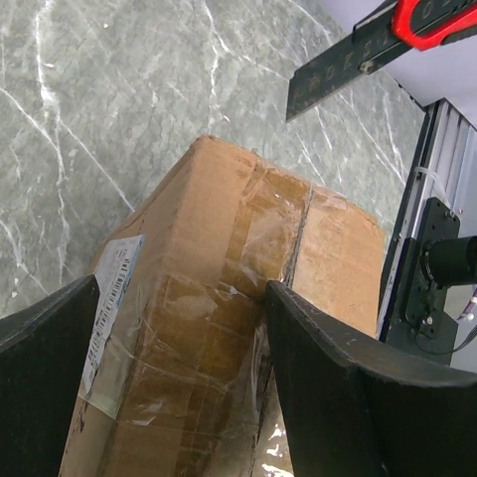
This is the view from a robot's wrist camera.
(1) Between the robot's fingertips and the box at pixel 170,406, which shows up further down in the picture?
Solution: the box at pixel 170,406
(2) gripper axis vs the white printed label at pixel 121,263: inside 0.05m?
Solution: yes
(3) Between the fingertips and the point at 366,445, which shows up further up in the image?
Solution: the fingertips
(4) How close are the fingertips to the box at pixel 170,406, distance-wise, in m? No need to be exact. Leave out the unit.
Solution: 0.04
